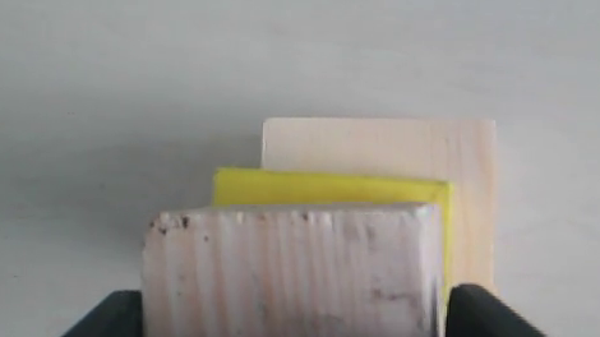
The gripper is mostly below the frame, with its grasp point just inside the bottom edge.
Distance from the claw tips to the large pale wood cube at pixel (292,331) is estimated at 18 millimeters.
